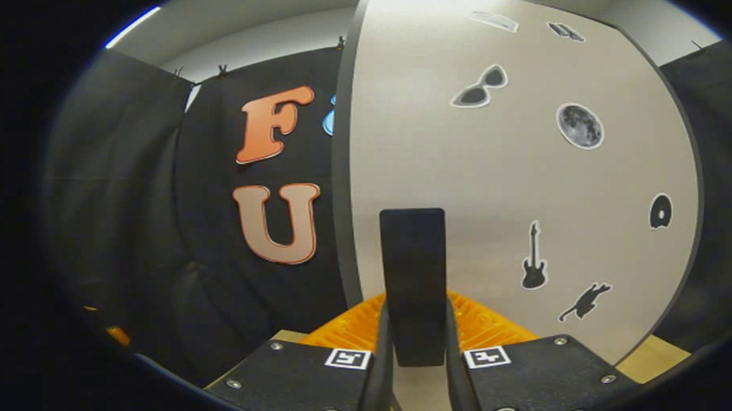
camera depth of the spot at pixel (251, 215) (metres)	0.82
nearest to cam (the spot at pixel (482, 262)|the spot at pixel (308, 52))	spot at pixel (482, 262)
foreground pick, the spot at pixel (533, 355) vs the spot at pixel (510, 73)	spot at pixel (533, 355)
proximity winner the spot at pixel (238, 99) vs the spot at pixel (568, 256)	spot at pixel (568, 256)
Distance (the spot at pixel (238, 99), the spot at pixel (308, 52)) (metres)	0.37
